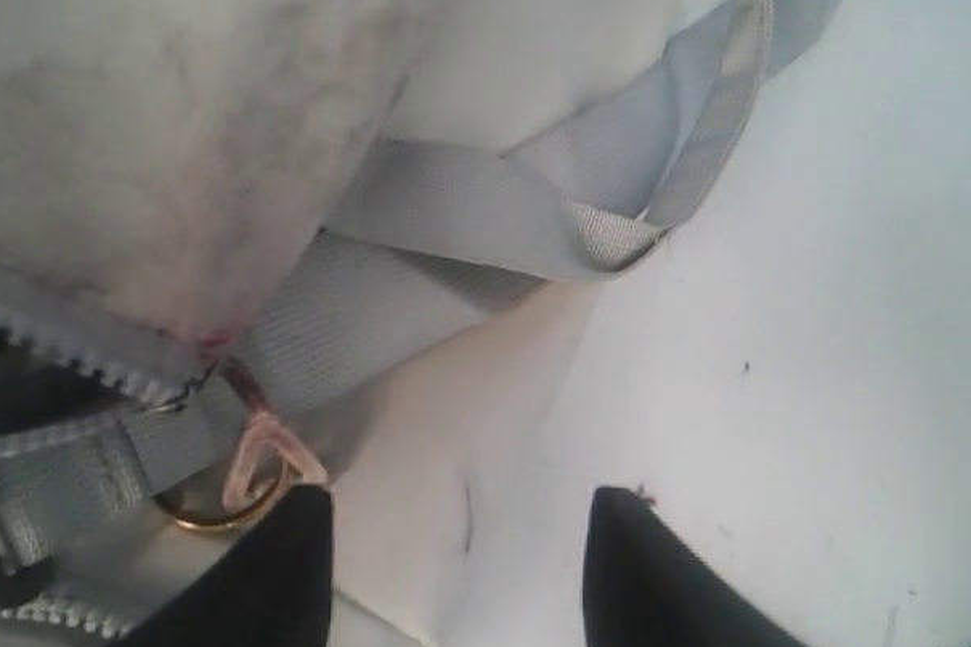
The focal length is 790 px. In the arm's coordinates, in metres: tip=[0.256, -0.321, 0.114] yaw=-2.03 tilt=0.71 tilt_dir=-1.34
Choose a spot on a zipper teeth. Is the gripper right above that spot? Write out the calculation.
Zipper teeth: pixel (56, 336)
Going straight down, the gripper lands at: (276, 480)
Error right in the picture ≈ -0.053 m
Error up in the picture ≈ 0.030 m
Picture right, in the arm's axes = (cos(yaw), sin(yaw)) = (cos(-2.03), sin(-2.03)) = (-0.443, -0.896)
Picture up, in the arm's axes = (-sin(yaw), cos(yaw)) = (0.896, -0.443)
Move = error right × picture right + error up × picture up = -0.053 × (-0.443, -0.896) + 0.030 × (0.896, -0.443) = (0.050, 0.034) m
New position = tip + move = (0.256, -0.321) + (0.050, 0.034) = (0.306, -0.287) m
Distance to move = √(0.050² + 0.034²) = 0.060 m
Lined up (within 0.02 m)? 0.060 ≥ 0.02, so no
